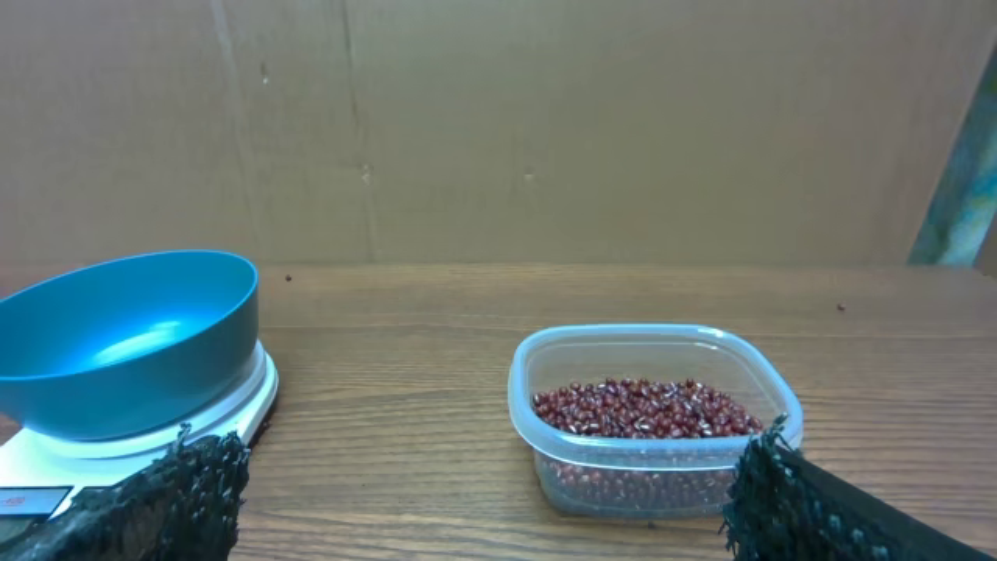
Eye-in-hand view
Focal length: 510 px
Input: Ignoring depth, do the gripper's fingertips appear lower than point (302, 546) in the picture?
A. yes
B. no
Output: B
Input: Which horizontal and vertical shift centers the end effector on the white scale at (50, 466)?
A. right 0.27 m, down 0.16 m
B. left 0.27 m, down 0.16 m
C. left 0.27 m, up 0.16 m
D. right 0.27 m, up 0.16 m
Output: B
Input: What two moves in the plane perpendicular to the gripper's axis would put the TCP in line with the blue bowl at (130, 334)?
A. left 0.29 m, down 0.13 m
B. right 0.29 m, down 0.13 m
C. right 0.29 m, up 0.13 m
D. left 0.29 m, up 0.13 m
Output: A
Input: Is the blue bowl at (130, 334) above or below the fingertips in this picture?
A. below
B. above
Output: B
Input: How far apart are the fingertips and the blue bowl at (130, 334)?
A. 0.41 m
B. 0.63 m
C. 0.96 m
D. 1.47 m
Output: A
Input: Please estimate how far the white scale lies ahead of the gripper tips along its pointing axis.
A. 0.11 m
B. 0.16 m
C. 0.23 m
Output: B
